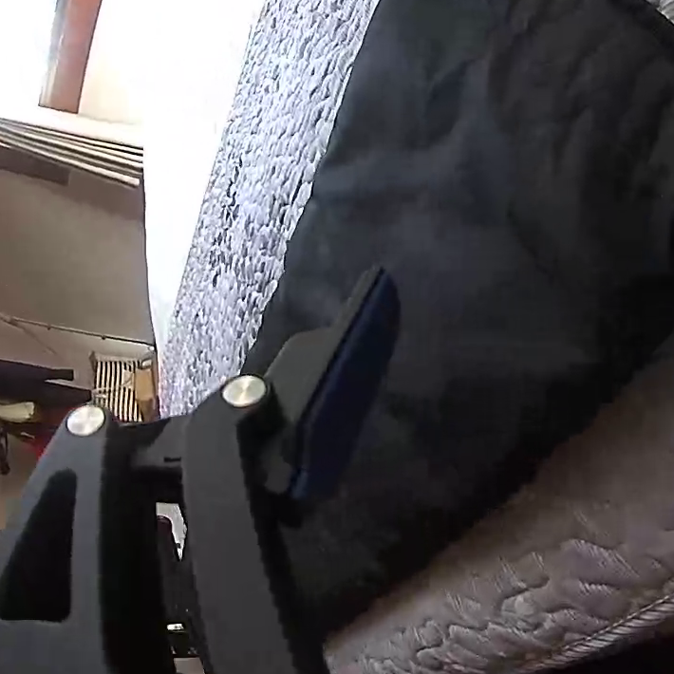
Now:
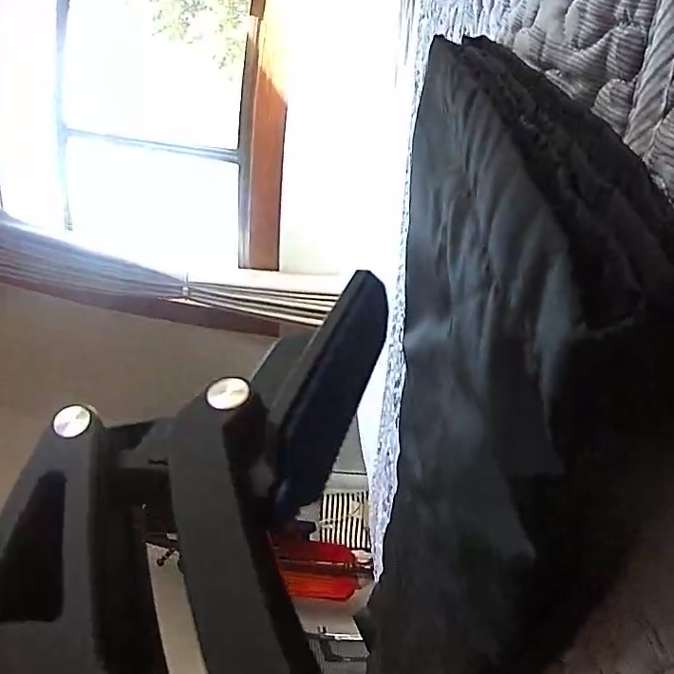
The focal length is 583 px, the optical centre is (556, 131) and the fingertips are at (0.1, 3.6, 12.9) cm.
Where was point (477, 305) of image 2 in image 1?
[544, 133]
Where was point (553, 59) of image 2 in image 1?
out of view
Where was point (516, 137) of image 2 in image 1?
out of view
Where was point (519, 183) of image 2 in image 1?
[628, 31]
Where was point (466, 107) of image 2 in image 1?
out of view
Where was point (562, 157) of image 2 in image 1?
[645, 18]
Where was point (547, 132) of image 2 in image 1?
out of view
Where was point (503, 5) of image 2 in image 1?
out of view
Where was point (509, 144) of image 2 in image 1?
out of view
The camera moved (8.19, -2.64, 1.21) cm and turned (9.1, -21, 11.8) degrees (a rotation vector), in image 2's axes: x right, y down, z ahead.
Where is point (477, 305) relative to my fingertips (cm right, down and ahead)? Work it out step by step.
Match in image 1: (544, 133)
Lens distortion: small
With the camera's turn undone = (544, 133) rotated by (-9.1, 21, -11.8) degrees = (777, 209)
Disparity in x = 777 - 477 = 300 px
Pixels from centre = 777 - 556 = 221 px
Depth = (focal length × move right - pixels from centre × move ahead) / disparity = (583 × 8.19 - 221 × 1.21) / 300 = (4774.77 - 267.41) / 300 = 4507.36 / 300 = 15.0 cm
Right of the camera ≈ -2.1 cm
Down from the camera ≈ 4.7 cm
Offset = (right, down, depth) - fingertips = (-2.1, 4.7, 15.0) - (0.1, 3.6, 12.9) = (-2.2, 1.1, 2.1) cm
Is that point where the fingertips would close? no
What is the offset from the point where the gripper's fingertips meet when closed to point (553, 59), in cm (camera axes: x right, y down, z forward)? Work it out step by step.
Match in image 1: out of view, so can't triangulate
Depth ≈ 20.8 cm
Right of the camera = (x - centre x) × depth / focal length = (553 - 556) × 20.8 / 583 = -0.1 cm
Down from the camera = (y - centre y) × depth / focal length = (59 - 131) × 20.8 / 583 = -2.6 cm
Offset = (right, down, depth) - fingertips = (-0.1, -2.6, 20.8) - (0.1, 3.6, 12.9) = (-0.2, -6.2, 7.9) cm
Is that point where the fingertips would close? no
